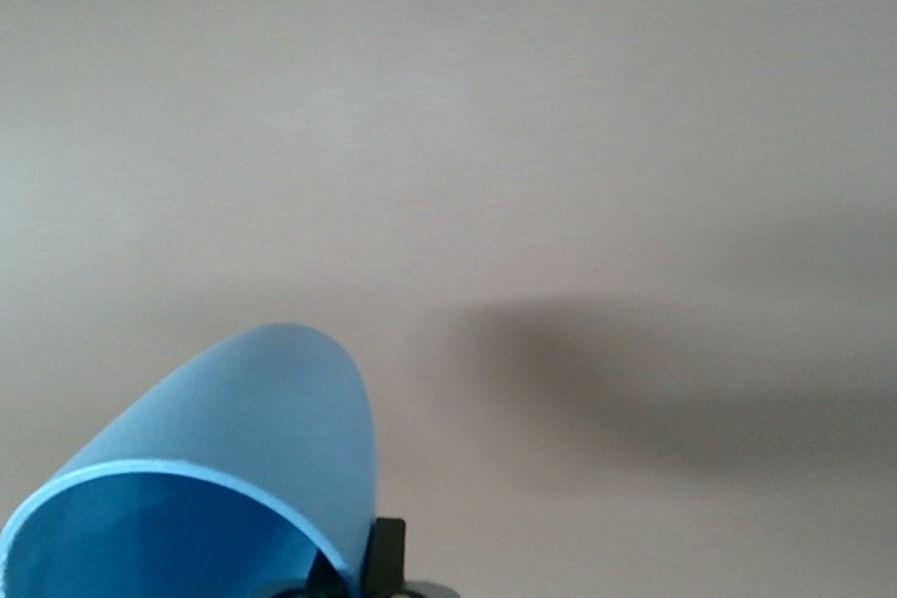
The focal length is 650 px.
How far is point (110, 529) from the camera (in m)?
0.163
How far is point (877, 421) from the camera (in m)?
0.267
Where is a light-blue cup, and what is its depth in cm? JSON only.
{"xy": [205, 499], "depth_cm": 19.3}
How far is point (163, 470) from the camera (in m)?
0.121
